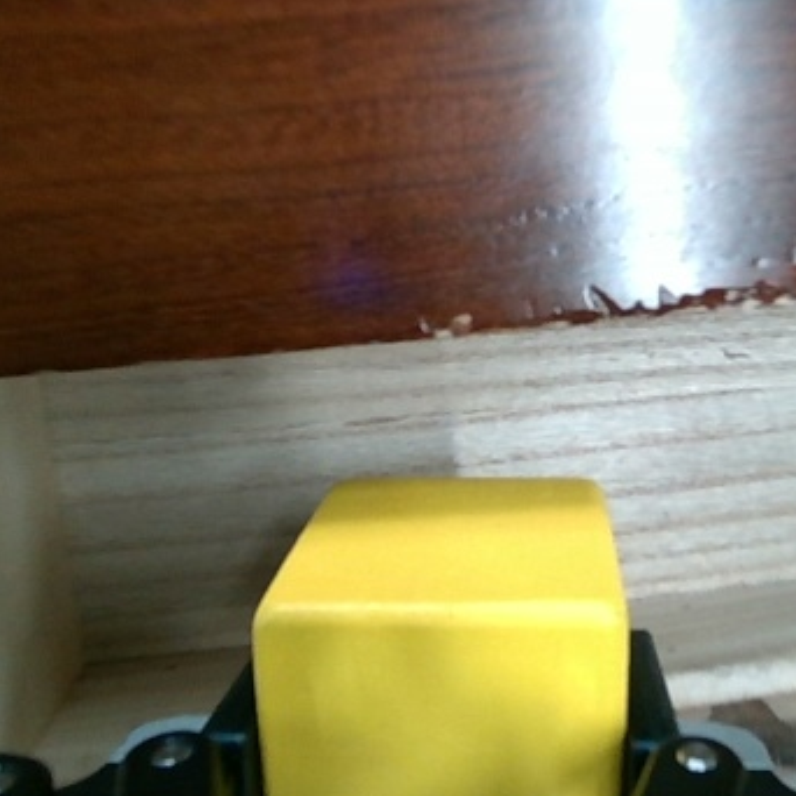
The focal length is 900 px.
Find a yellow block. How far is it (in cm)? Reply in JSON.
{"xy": [443, 615], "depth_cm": 11.7}
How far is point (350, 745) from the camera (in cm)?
12.0
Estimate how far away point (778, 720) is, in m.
0.201
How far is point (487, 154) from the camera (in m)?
0.135
